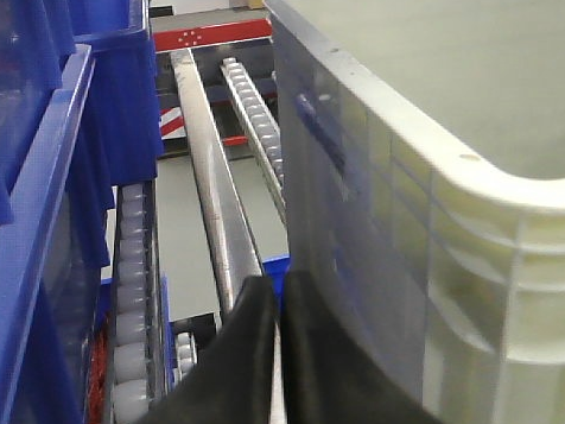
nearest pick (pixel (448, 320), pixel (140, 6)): Pixel (448, 320)
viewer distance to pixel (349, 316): 0.31 metres
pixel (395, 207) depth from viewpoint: 0.20 metres
